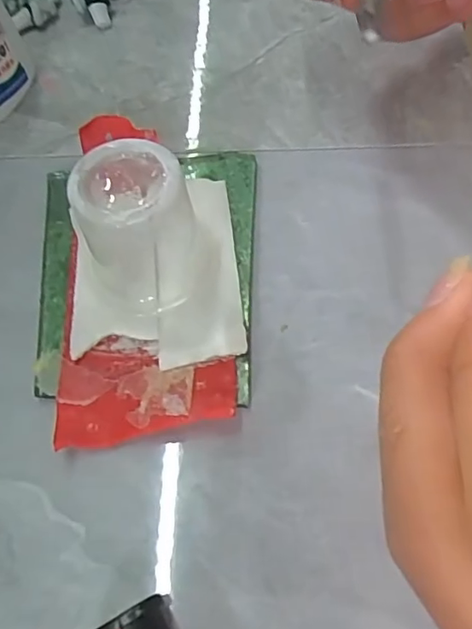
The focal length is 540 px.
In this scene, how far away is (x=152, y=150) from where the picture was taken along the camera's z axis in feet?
0.436

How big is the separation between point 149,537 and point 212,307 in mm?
60

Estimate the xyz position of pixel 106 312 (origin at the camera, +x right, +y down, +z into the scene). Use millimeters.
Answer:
(-36, -1, 151)

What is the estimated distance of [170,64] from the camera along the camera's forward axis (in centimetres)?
20.7

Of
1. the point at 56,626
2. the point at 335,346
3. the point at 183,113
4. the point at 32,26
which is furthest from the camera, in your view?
the point at 32,26

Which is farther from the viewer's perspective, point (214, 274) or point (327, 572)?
point (214, 274)

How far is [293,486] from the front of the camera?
0.135 meters

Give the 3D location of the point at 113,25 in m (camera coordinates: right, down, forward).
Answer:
(-0.050, -0.117, 0.219)

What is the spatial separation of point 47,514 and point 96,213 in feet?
0.242

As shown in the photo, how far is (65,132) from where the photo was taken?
0.193 meters

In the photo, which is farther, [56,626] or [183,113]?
[183,113]

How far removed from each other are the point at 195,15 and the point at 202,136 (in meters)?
0.067

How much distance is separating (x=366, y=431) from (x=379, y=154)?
9.6 cm

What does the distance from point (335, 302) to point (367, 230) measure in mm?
28

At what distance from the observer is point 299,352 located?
151mm

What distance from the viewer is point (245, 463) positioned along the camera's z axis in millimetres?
138

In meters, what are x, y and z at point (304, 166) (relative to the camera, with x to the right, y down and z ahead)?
(0.023, -0.050, 0.181)

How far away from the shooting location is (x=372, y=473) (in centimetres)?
13.4

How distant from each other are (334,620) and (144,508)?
0.050 meters

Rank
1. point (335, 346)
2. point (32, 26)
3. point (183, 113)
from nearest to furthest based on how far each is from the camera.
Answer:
point (335, 346)
point (183, 113)
point (32, 26)

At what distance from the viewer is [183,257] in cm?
15.8

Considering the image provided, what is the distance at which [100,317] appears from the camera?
151mm

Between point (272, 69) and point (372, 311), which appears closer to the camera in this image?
point (372, 311)
